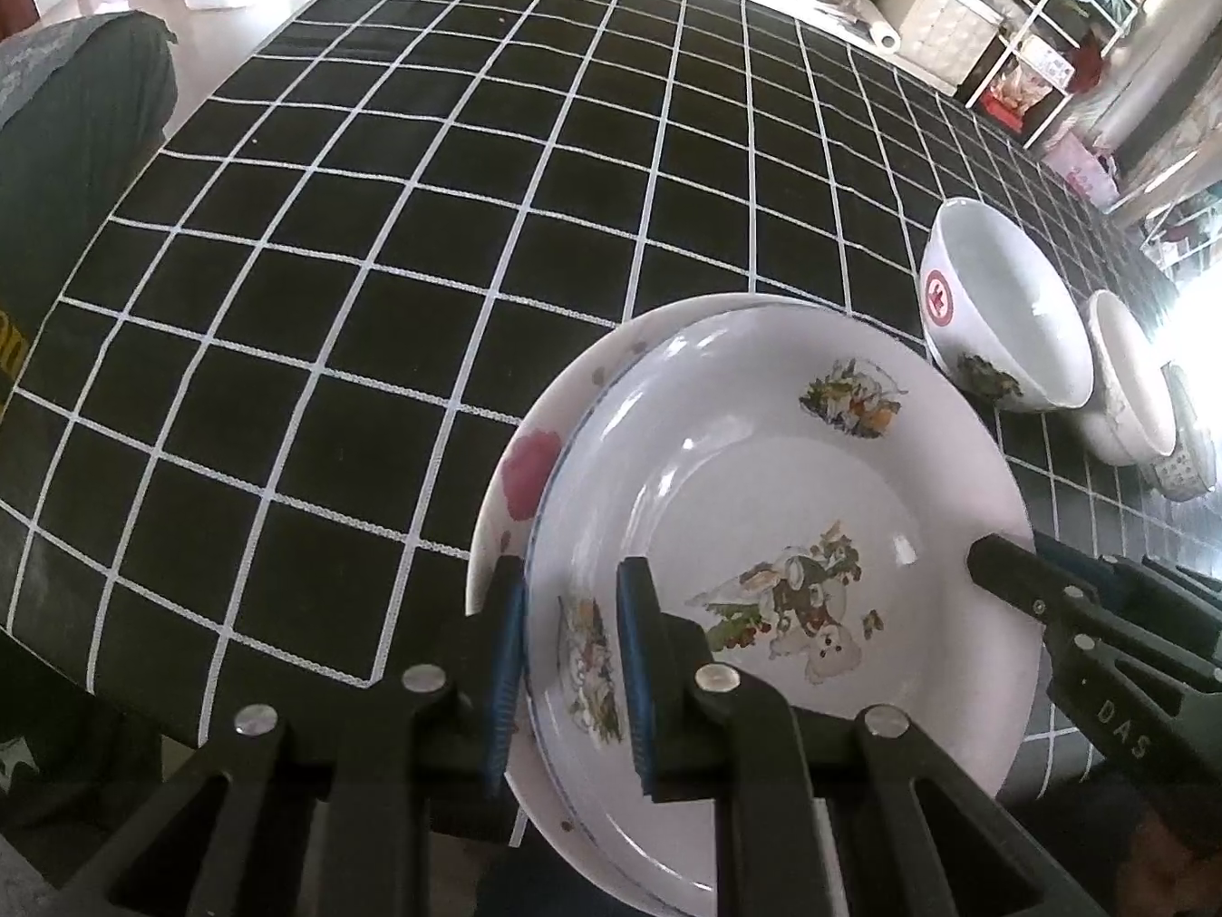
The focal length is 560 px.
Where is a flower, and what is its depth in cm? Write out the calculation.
Pixel: (530, 458)
Opposite edges: (508, 514), (542, 430)
Size in the image = √((542 - 508)² + (514 - 430)²) = 91 px
Real size ≈ 2.1 cm
Distance = focal length × real size / size in the image = 560 × 2.1 / 91 = 12.9 cm
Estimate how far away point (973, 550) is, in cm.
14.7
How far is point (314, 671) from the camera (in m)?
0.14
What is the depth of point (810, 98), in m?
0.31
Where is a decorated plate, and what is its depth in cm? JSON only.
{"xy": [802, 482], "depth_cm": 15.6}
